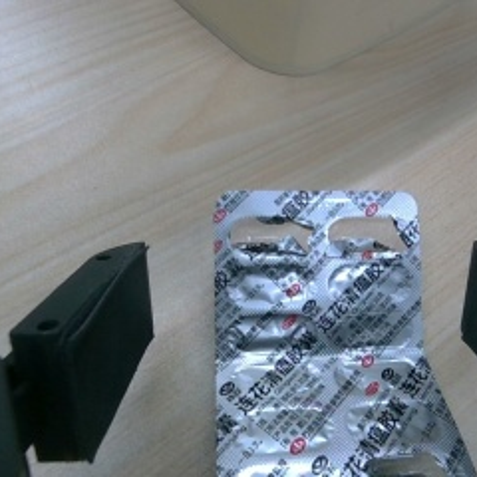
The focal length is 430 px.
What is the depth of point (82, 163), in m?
0.145
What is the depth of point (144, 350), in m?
0.113
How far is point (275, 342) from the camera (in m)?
0.113
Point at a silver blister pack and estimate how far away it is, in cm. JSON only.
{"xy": [332, 410], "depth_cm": 10.4}
